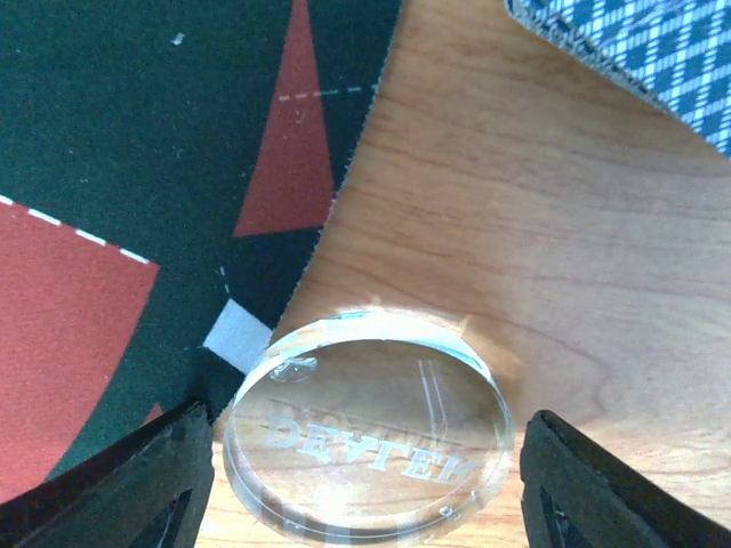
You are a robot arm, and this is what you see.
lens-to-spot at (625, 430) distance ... 10.4 centimetres
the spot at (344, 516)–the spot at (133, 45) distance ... 10.4 centimetres
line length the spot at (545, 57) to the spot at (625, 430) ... 8.5 centimetres
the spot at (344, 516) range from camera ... 10.5 centimetres
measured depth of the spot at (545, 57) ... 6.9 centimetres
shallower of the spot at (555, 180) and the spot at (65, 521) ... the spot at (65, 521)
